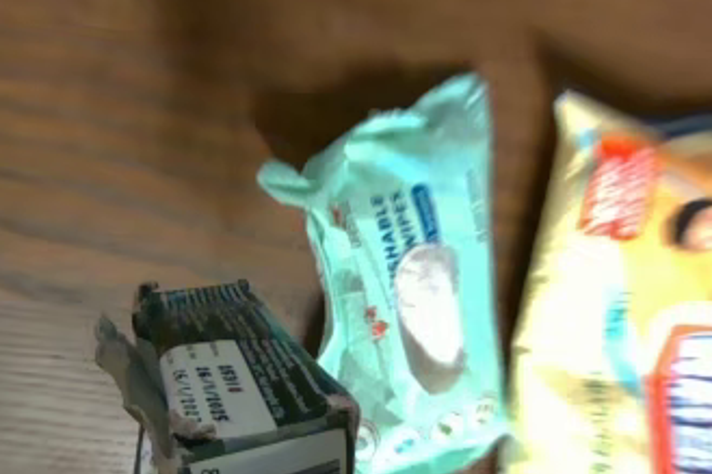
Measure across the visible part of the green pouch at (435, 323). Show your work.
Physical size ≈ 11.1 cm
Edges: (368, 123), (480, 455)
Size in pixels = √((480 − 368)² + (455 − 123)²) = 350 px
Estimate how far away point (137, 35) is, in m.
0.210
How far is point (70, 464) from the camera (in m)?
0.240
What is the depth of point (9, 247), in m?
0.221
